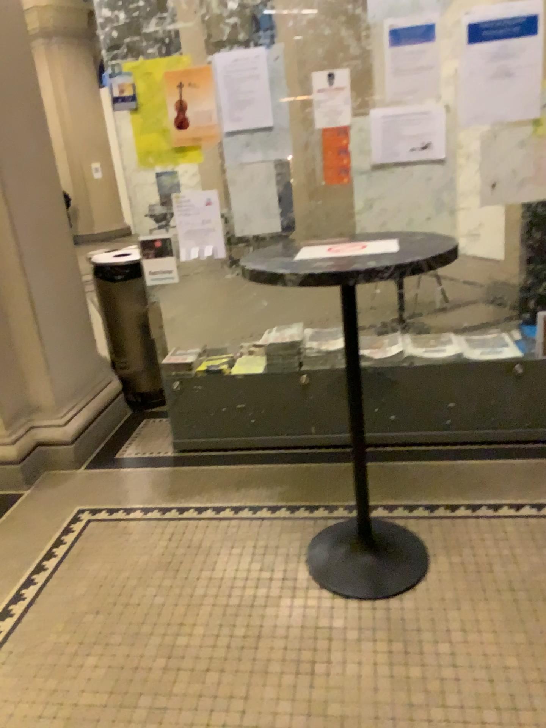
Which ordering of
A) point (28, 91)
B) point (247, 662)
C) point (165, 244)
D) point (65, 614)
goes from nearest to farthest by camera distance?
point (247, 662) < point (65, 614) < point (165, 244) < point (28, 91)

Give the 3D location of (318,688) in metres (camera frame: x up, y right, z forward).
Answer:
(-0.92, 0.13, 1.66)

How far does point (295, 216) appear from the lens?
8.71ft

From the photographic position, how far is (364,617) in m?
1.88

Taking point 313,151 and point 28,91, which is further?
point 28,91

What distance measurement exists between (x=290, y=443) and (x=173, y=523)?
76cm

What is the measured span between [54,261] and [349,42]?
5.88ft

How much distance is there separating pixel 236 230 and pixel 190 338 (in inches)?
22.5

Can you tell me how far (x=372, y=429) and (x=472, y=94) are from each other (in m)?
1.54

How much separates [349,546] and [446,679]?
62 cm

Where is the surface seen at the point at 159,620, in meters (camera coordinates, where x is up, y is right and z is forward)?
(-0.86, -0.37, 1.96)

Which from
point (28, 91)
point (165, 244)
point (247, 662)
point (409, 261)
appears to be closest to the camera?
point (409, 261)

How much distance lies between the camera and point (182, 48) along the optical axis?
2.46m

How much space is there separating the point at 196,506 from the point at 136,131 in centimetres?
166

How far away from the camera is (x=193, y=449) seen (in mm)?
3064

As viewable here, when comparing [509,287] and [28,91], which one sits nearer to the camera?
[509,287]

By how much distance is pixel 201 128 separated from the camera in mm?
2551

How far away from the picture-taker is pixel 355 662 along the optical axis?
5.67ft

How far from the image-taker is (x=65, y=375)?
10.6ft

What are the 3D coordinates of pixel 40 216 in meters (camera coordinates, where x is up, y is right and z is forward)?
(0.70, -1.16, 2.99)

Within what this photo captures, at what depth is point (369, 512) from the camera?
2.41 metres

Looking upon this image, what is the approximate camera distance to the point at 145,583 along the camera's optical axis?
7.04ft

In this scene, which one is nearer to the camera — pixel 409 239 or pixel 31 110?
pixel 409 239
